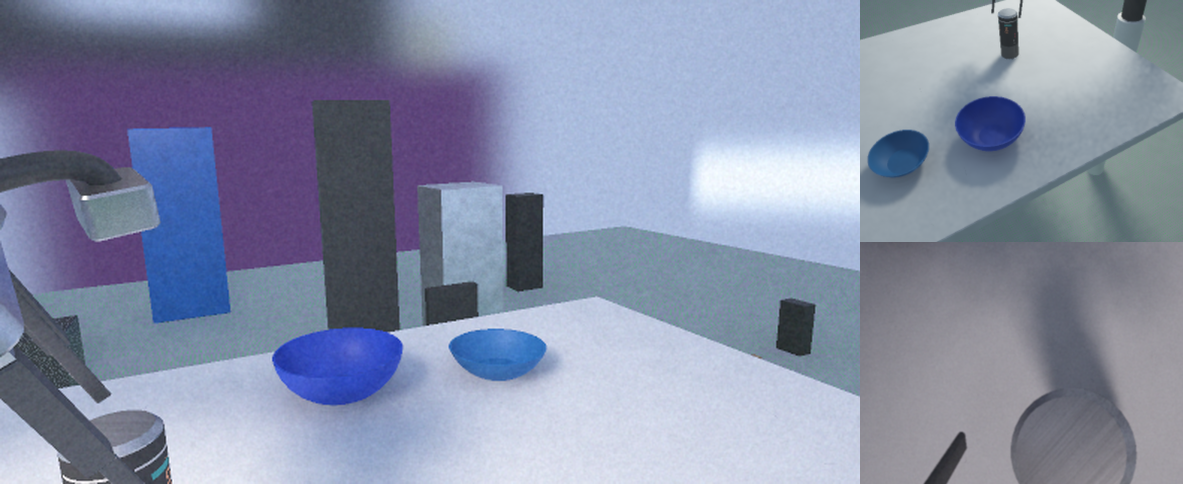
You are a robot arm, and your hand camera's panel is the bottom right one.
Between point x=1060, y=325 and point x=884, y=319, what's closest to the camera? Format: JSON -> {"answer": "point x=1060, y=325"}
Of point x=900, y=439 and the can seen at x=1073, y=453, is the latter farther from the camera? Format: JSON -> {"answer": false}
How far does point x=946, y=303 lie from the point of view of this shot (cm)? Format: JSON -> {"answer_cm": 30.7}
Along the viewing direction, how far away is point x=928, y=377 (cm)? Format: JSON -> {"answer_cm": 29.9}
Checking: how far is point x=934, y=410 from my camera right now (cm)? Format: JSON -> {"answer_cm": 29.0}
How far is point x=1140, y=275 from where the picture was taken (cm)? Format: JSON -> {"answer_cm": 24.7}
